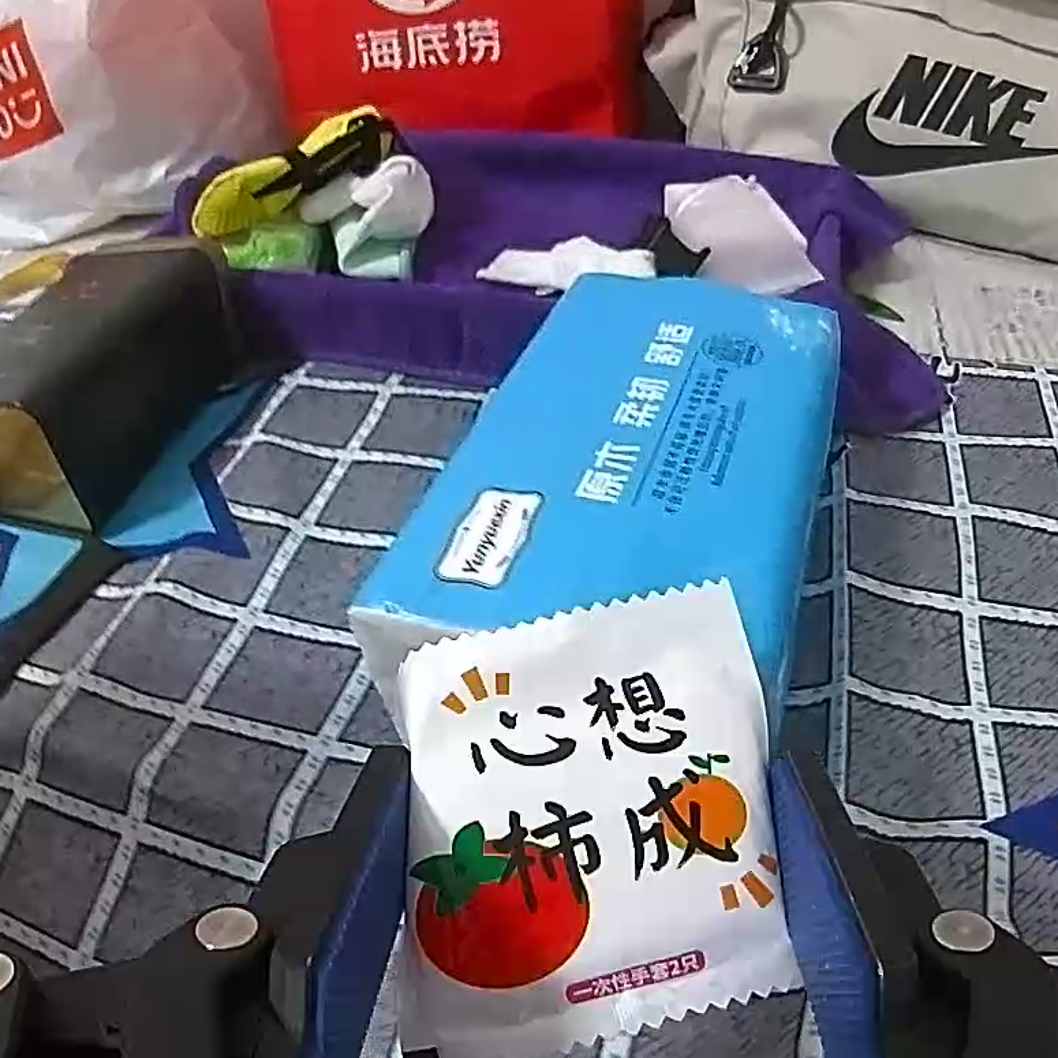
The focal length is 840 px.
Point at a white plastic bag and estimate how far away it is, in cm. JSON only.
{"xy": [96, 89], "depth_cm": 39.7}
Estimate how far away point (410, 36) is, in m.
0.435
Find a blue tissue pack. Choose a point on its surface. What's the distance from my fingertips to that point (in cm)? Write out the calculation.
Where the fingertips would meet: at (602, 785), depth: about 12.9 cm
Blue tissue pack: at (649, 447), depth: about 19.3 cm
Forward = object depth - fingertip depth = 19.3 - 12.9 = 6.4 cm
Right of the fingertips: about 1.1 cm
Down from the fingertips: about -6.1 cm
Straight-line distance = sqrt(forward^2 + right^2 + down^2) = sqrt(6.4^2 + 1.1^2 + (-6.1)^2) = 8.9 cm
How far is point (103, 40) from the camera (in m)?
0.377
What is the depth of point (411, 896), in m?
0.101
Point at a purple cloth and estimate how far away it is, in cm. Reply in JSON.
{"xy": [505, 189], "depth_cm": 45.7}
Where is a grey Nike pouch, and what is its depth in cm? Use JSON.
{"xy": [1021, 113], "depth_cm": 36.6}
